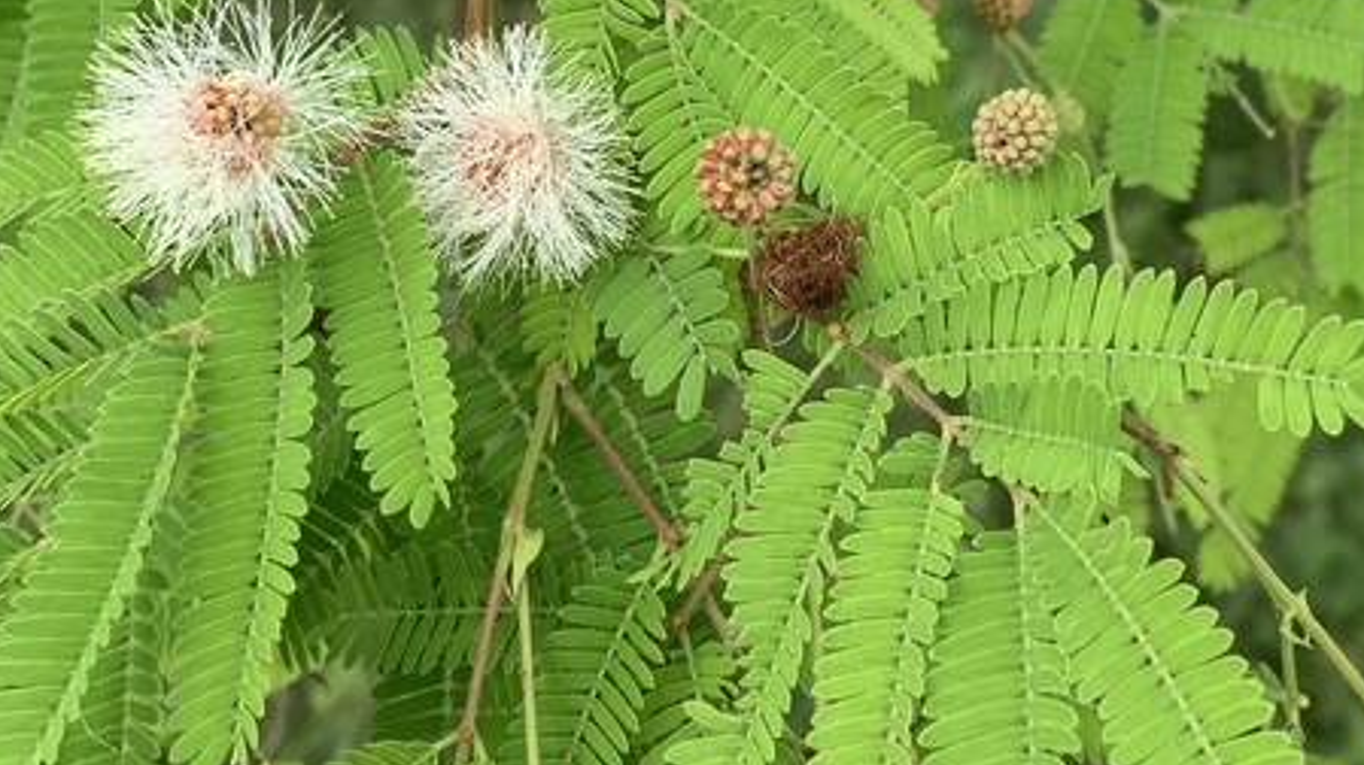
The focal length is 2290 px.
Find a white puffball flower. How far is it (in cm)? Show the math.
Pixel: (220, 125)
Edges: (95, 177), (366, 71)
Apparent size = sqrt((366 - 95)**2 + (177 - 71)**2) = 291 px
Physical size ~ 2.1 cm
Distance = focal length * physical size / apparent size = 2290 * 2.1 / 291 = 16.5 cm
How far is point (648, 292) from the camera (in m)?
0.17
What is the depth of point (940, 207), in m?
0.17
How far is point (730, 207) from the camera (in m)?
0.16
